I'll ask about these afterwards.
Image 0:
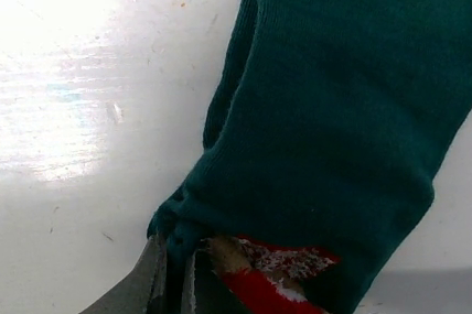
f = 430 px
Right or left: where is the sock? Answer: right
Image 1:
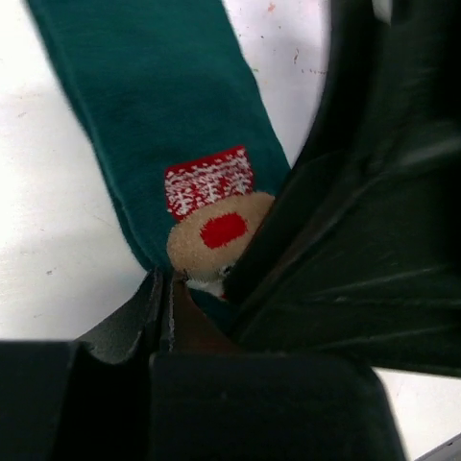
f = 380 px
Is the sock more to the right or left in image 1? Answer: left
